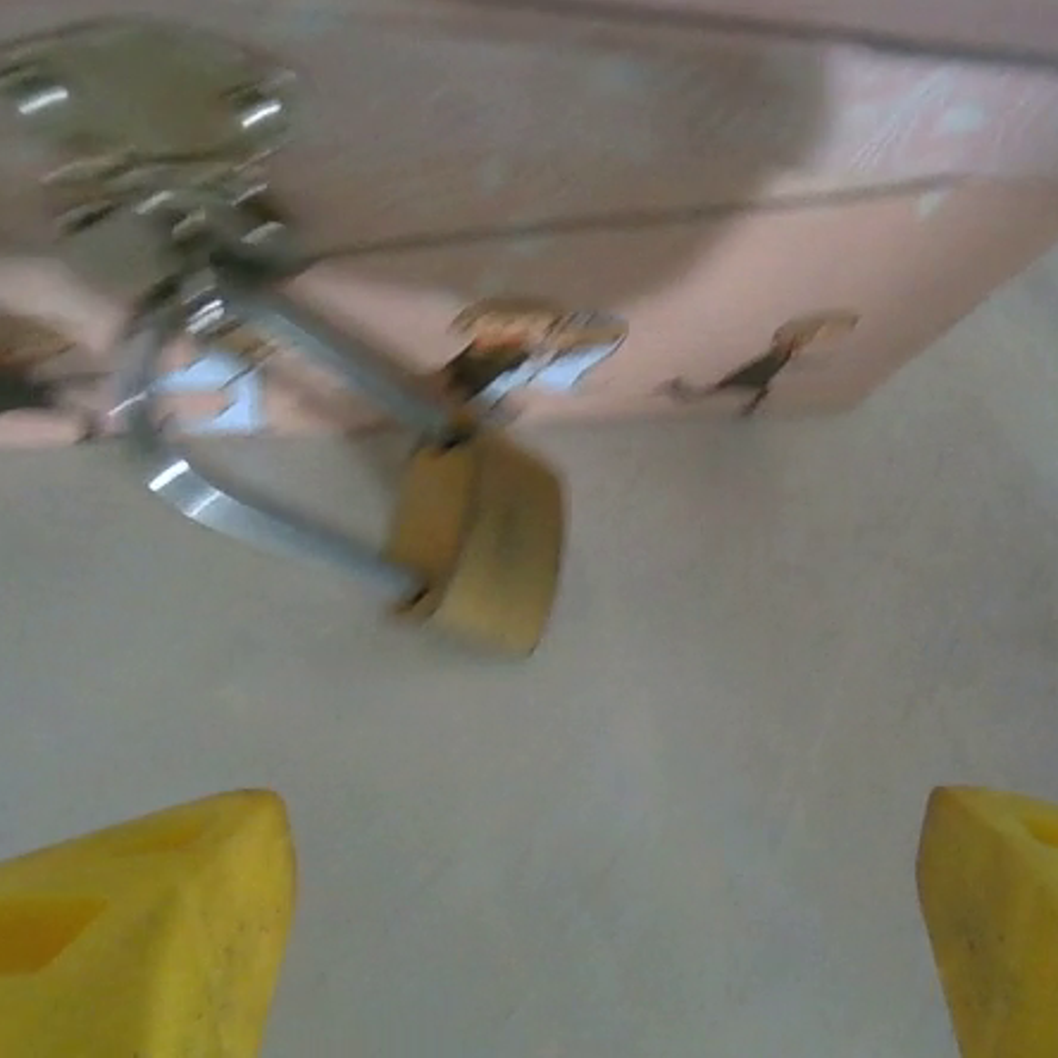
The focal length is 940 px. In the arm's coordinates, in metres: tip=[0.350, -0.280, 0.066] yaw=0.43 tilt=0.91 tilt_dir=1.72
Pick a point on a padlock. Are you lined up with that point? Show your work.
Padlock: at (470, 558)
Where the gripper would land, going straight down: (496, 858)
Gap right in the picture ≈ -0.011 m
Gap up in the picture ≈ 0.035 m
Picture right, in the arm's axes = (cos(yaw), sin(yaw)) = (cos(0.43), sin(0.43)) = (0.909, 0.417)
Picture up, in the arm's axes = (-sin(yaw), cos(yaw)) = (-0.417, 0.909)
Move = gap right · picture right + gap up · picture up = -0.011 · (0.909, 0.417) + 0.035 · (-0.417, 0.909) = (-0.025, 0.027) m
Goal = tip + move = (0.350, -0.280) + (-0.025, 0.027) = (0.325, -0.253) m
Distance to move = √((-0.025)² + 0.027²) = 0.037 m
Lined up (within 0.02 m)? 0.037 ≥ 0.02, so no
